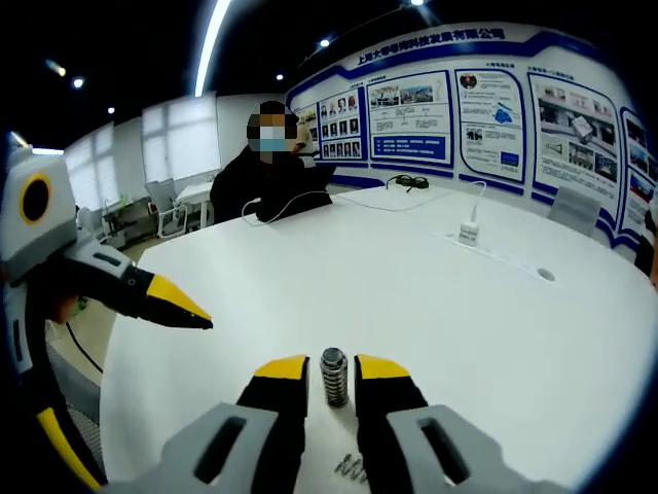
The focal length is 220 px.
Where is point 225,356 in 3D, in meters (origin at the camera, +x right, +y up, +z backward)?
(-0.099, -0.095, -0.167)

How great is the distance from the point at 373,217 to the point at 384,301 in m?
0.308

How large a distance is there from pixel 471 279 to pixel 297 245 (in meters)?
0.290

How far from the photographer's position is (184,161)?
10.539 ft

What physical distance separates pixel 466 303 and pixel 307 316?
181mm

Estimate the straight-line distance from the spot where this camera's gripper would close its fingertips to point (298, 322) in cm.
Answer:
9.4

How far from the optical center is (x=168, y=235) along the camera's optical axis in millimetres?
1624

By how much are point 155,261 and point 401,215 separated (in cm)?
59.7

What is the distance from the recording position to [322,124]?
3.198 meters

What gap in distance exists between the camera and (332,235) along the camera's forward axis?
417 millimetres

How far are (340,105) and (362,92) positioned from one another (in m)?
0.496

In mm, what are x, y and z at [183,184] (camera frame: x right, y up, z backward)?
(-2930, 1368, -3351)

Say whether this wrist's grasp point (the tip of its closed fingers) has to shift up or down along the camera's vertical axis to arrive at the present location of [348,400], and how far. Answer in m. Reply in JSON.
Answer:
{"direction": "down", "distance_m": 0.044}

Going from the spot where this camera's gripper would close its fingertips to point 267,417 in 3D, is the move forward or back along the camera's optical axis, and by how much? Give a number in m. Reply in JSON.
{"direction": "back", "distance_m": 0.076}

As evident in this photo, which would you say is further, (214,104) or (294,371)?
(214,104)

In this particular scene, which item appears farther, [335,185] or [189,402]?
[335,185]

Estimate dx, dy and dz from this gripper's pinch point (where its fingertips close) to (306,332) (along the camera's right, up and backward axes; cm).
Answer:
(-2.9, -1.4, -7.2)

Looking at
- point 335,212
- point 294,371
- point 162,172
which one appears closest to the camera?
point 294,371

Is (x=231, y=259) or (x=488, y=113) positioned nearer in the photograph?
(x=231, y=259)

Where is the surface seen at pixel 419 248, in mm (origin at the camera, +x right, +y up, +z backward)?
(147, 10, -345)

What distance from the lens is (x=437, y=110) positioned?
1656 mm

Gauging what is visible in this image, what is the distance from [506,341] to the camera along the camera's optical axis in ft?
0.494

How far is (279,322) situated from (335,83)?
357.9 centimetres

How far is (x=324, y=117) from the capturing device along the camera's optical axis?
3.101 meters

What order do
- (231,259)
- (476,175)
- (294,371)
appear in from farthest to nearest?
(476,175) → (231,259) → (294,371)

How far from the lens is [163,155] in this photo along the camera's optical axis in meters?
2.912

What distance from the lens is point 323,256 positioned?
13.36 inches
